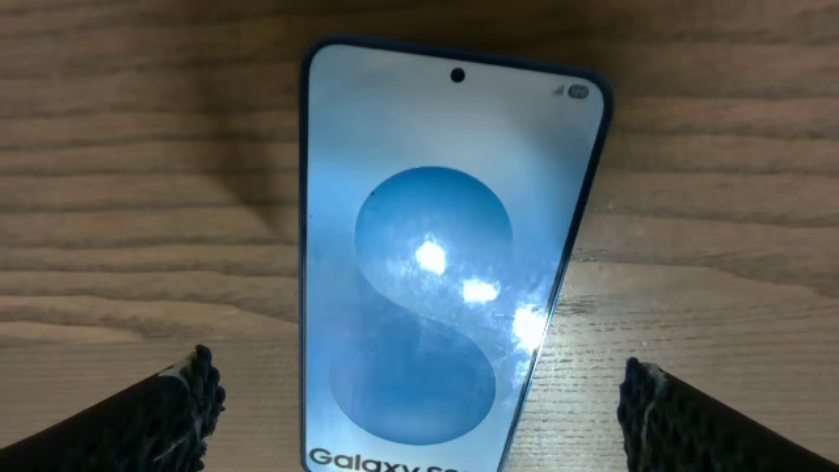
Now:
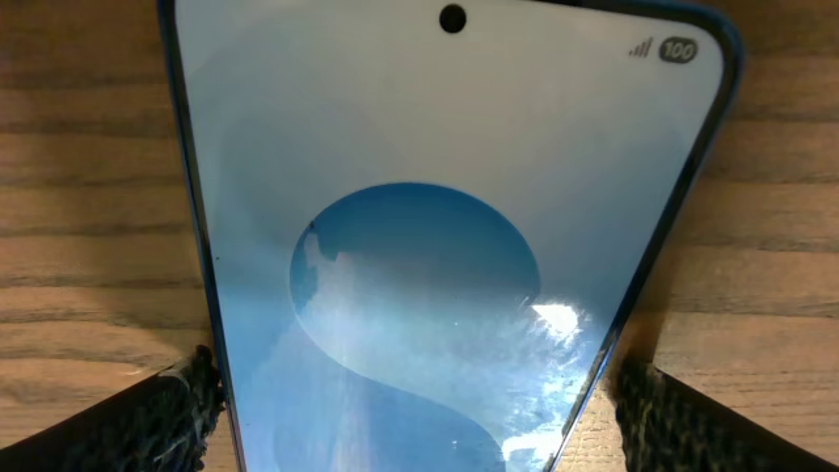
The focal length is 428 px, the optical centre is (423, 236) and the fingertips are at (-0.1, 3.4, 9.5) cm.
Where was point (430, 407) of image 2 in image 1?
[442, 329]
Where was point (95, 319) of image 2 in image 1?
[213, 269]
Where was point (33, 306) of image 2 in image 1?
[173, 259]
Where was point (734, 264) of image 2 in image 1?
[641, 227]
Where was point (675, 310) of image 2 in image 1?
[607, 261]
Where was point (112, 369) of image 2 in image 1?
[216, 309]
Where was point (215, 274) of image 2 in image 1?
[307, 229]
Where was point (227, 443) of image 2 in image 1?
[291, 372]
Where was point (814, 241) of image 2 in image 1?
[689, 211]
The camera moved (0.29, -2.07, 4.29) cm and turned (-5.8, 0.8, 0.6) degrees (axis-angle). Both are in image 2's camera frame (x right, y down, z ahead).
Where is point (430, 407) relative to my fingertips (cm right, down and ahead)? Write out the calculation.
Same point in image 1: (442, 329)
Lens distortion: small
Without the rotation = (442, 329) rotated by (5.8, -0.8, -0.6) degrees = (436, 284)
Parallax in y = 284 - 407 = -123 px
Pixels from centre = 284 - 236 = 48 px
Depth = (focal length × move down - pixels from centre × move ahead) / parallax = (428 × (-2.07) - 48 × 4.29) / (-123) = (-885.96 - 205.92) / (-123) = -1091.88 / (-123) = 8.9 cm
Right of the camera = (x - centre x) × depth / focal length = (430 - 423) × 8.9 / 428 = 0.1 cm
Down from the camera = (y - centre y) × depth / focal length = (407 - 236) × 8.9 / 428 = 3.6 cm
Offset = (right, down, depth) - fingertips = (0.1, 3.6, 8.9) - (-0.1, 3.4, 9.5) = (0.2, 0.2, -0.6) cm
Is that point where the fingertips would close? yes
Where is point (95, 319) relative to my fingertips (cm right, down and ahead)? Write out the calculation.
Same point in image 1: (213, 269)
Lens distortion: small
Without the rotation = (213, 269) rotated by (5.8, -0.8, -0.6) degrees = (206, 228)
Parallax in x = 206 - 95 = 111 px
Pixels from centre = 206 - 423 = -217 px
Depth = (focal length × move right - pixels from centre × move ahead) / parallax = (428 × 0.29 - (-217) × 4.29) / 111 = (124.12 - (-930.93)) / 111 = 1055.05 / 111 = 9.5 cm
Right of the camera = (x - centre x) × depth / focal length = (95 - 423) × 9.5 / 428 = -7.3 cm
Down from the camera = (y - centre y) × depth / focal length = (319 - 236) × 9.5 / 428 = 1.8 cm
Offset = (right, down, depth) - fingertips = (-7.3, 1.8, 9.5) - (-0.1, 3.4, 9.5) = (-7.2, -1.6, 0.0) cm
Is that point where the fingertips would close? no
